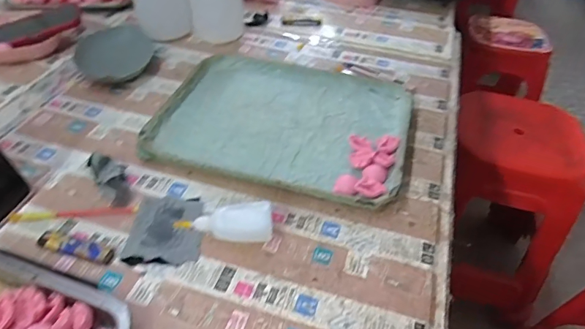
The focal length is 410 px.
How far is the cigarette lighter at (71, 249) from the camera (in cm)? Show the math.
Edge pixels: (39, 237), (113, 257)
True size ≈ 7.9 cm
Apparent size = √((113 − 39)² + (257 − 237)²) = 77 px
Distance from the camera = focal length × true size / apparent size = 410 × 7.9 / 77 = 42.1 cm
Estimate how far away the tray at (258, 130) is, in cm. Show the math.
Edge pixels: (139, 130), (402, 179)
True size ≈ 38.4 cm
Apparent size = √((402 − 139)² + (179 − 130)²) = 268 px
Distance from the camera = focal length × true size / apparent size = 410 × 38.4 / 268 = 58.7 cm
